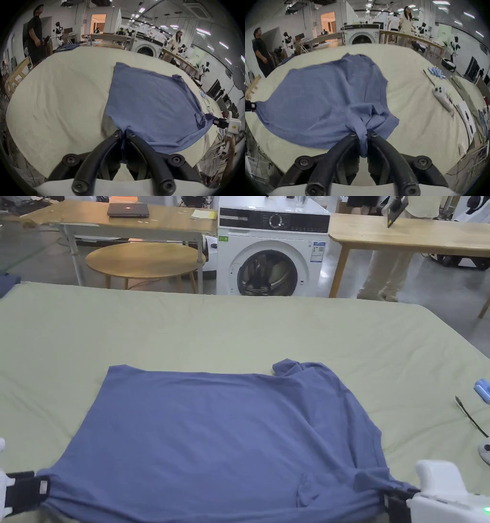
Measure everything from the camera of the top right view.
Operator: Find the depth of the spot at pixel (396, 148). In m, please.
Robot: 0.158 m.
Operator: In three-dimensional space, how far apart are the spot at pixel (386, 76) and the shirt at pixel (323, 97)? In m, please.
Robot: 0.266 m.
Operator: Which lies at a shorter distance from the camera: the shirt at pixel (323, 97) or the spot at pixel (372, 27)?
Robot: The shirt at pixel (323, 97).
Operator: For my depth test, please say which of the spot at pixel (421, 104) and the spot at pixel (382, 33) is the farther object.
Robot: The spot at pixel (382, 33).
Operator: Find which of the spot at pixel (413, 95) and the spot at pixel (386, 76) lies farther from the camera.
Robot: The spot at pixel (386, 76).
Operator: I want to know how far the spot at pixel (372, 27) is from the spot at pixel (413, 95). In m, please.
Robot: 1.296 m.
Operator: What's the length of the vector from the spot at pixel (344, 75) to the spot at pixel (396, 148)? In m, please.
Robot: 0.317 m.
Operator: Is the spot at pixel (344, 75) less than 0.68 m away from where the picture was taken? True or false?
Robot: True.
